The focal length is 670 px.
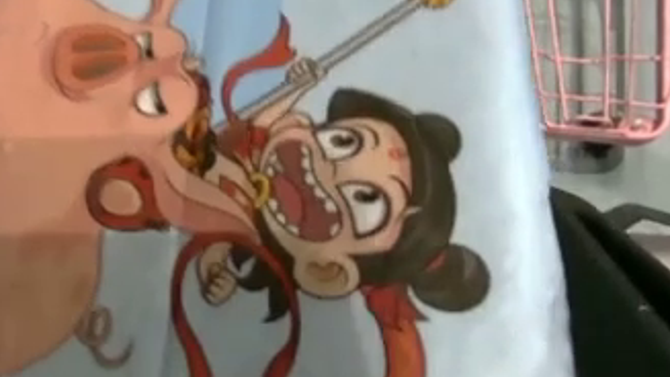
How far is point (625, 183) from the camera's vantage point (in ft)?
3.891

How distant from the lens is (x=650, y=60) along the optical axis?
1.307 meters

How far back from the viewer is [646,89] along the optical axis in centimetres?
128.4

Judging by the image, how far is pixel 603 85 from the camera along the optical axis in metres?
1.310

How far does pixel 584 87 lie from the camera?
4.294 ft

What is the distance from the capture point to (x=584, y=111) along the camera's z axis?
4.182 ft
